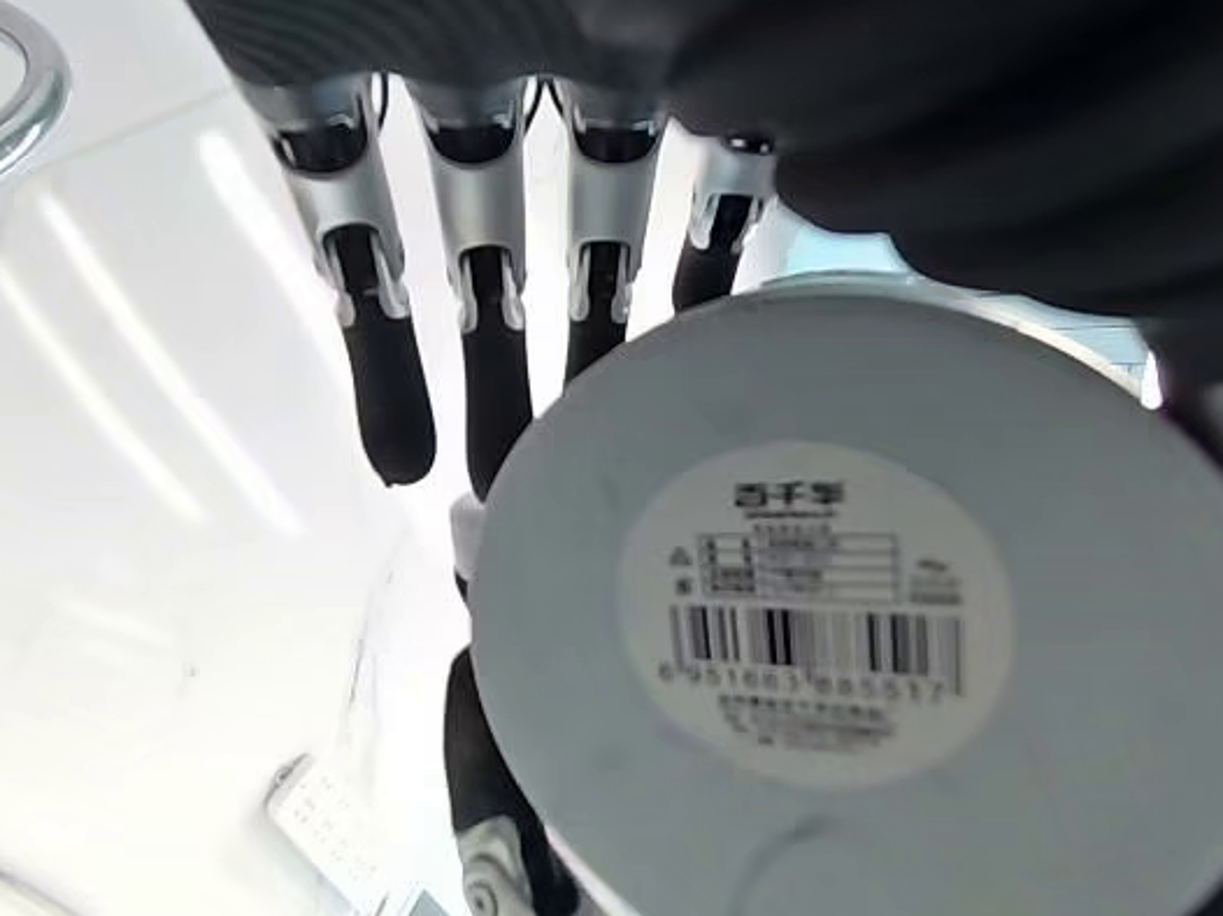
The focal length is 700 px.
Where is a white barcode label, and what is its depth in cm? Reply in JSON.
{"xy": [817, 603], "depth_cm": 9.0}
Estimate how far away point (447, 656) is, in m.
0.838
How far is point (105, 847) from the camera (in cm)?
53.5
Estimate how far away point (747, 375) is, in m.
0.089
